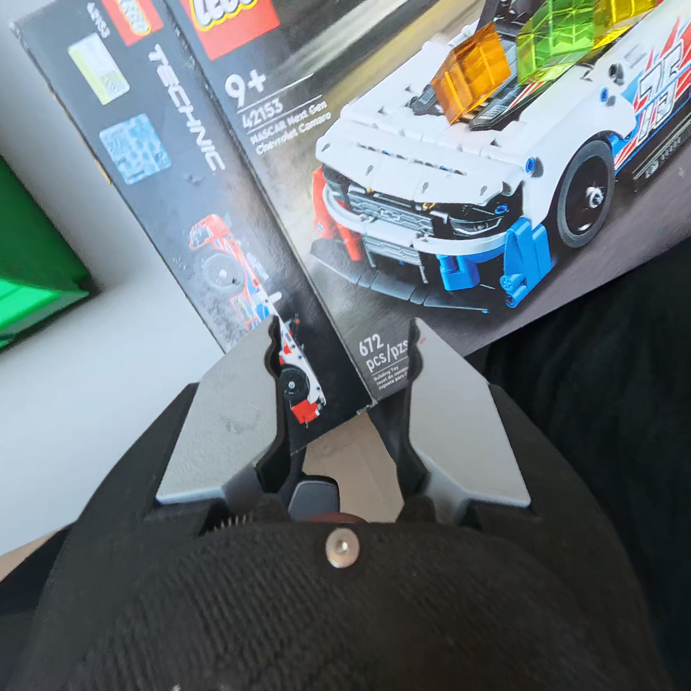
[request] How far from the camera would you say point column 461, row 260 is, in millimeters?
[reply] 188mm.
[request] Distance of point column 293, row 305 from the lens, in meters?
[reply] 0.179m.
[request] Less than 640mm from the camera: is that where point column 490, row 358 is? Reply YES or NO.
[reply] YES.
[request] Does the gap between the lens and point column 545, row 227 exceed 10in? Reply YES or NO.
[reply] NO.
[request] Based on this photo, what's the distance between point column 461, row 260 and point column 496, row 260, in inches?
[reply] 0.9in.
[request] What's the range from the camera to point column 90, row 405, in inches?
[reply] 9.8in.
